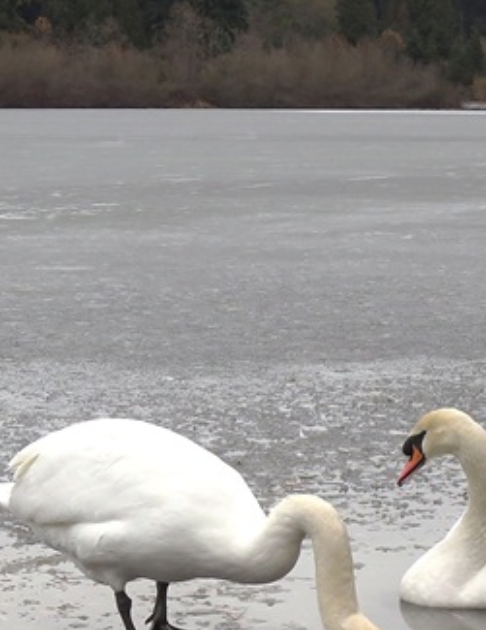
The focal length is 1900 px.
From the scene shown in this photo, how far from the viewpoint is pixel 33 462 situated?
530 centimetres

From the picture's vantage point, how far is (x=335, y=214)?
19709 mm

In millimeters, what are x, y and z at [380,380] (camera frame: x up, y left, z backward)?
(-315, -658, -9077)

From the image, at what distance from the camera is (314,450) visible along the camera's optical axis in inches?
290

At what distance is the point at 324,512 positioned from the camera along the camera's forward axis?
454 centimetres

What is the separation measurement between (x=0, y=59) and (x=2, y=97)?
7.82ft

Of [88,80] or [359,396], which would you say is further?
[88,80]

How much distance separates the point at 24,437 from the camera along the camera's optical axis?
762 cm

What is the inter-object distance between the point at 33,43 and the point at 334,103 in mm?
13422

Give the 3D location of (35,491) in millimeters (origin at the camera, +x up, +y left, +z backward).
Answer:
(-482, 567, -5211)

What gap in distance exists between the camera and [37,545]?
6.03m

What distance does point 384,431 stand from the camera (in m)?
7.79

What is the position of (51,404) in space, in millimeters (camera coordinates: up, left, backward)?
(-392, 841, -8375)

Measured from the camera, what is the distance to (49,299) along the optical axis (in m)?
12.4

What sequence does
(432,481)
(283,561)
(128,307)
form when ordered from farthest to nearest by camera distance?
(128,307) > (432,481) > (283,561)

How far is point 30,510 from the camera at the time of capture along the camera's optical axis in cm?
522

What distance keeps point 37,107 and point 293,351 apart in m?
58.6

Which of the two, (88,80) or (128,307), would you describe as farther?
(88,80)

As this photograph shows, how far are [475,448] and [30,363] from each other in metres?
4.48

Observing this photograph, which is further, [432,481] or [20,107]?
[20,107]

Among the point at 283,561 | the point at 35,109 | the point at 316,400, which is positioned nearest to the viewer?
the point at 283,561

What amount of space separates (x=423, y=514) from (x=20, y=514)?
1691mm

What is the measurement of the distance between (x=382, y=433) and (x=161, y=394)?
1.29 m
